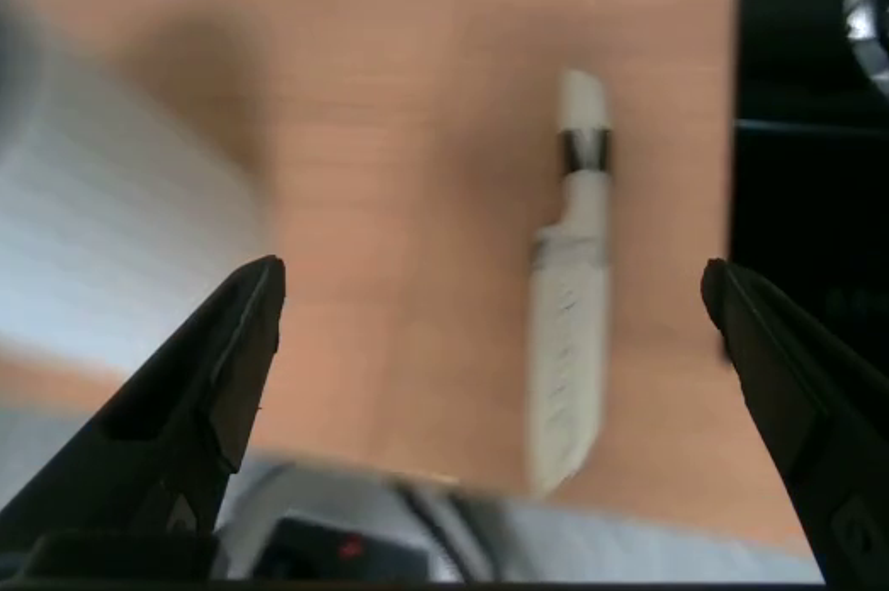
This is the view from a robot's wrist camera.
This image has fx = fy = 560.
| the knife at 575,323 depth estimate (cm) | 33 |
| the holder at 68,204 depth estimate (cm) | 23 |
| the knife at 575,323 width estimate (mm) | 44 |
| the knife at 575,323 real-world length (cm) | 26 |
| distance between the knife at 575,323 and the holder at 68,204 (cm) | 26 |
